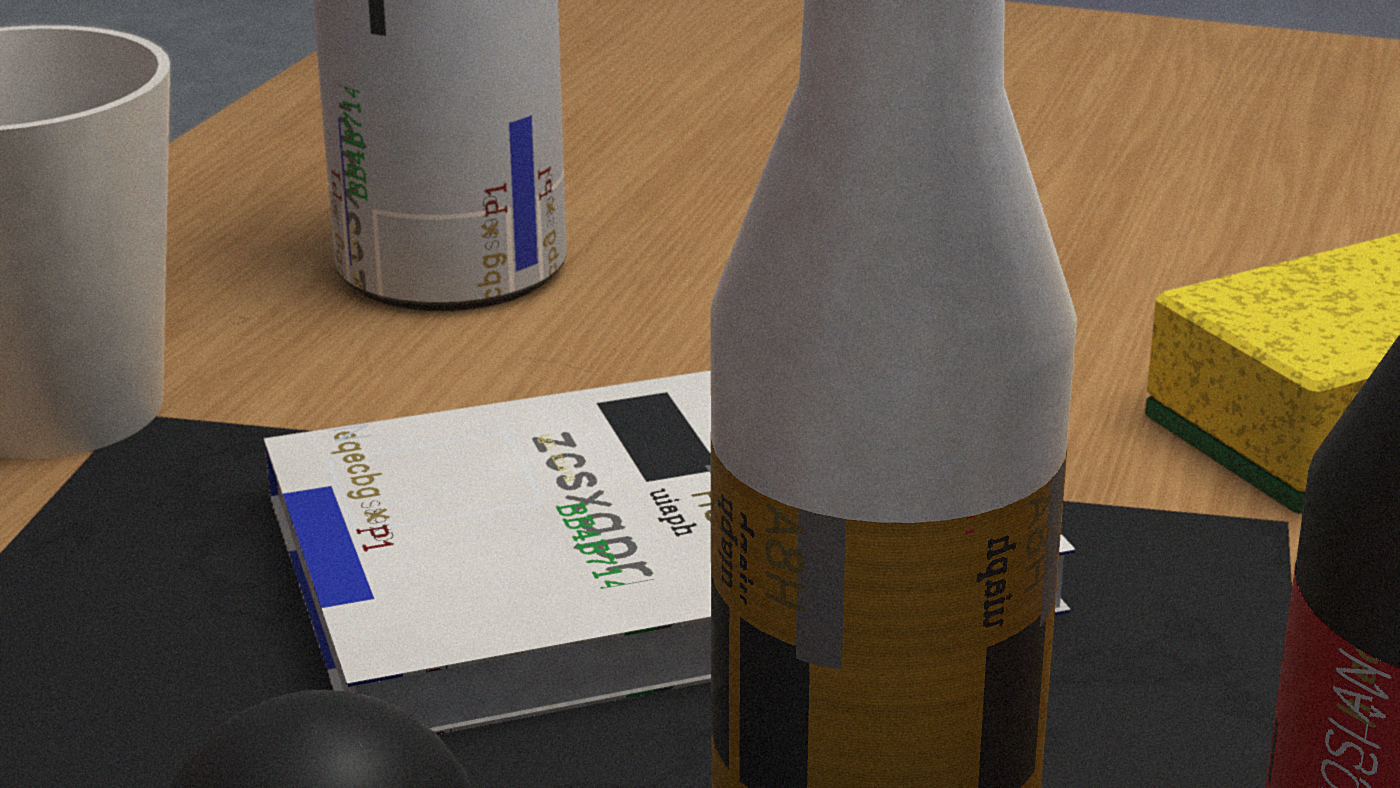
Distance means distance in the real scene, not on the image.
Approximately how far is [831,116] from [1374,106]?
0.57m

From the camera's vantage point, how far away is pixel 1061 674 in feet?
1.71

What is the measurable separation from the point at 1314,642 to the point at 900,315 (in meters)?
0.08

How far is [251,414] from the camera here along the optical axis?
641mm

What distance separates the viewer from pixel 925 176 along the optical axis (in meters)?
0.34

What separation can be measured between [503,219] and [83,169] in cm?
14.9

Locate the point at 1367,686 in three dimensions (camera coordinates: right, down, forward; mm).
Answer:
(101, 44, 343)

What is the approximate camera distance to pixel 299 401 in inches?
25.51

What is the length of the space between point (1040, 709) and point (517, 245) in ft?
1.12

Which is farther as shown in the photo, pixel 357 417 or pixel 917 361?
pixel 357 417

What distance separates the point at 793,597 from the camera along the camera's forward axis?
369mm

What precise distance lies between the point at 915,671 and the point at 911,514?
3.0cm

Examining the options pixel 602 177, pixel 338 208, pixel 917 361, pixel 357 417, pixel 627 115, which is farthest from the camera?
pixel 627 115

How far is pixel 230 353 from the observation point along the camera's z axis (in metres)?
0.68

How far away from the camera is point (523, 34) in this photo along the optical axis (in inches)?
26.41

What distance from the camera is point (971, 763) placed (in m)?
0.38

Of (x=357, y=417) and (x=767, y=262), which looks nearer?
(x=767, y=262)

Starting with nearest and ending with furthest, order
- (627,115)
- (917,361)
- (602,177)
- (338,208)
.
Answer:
(917,361)
(338,208)
(602,177)
(627,115)

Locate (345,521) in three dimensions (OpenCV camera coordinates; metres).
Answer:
(-0.086, 0.031, 0.551)

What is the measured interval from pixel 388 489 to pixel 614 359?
123 millimetres

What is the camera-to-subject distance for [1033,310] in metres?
0.35

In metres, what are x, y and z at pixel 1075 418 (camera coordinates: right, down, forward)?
(0.105, 0.007, 0.636)

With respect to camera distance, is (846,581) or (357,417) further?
(357,417)
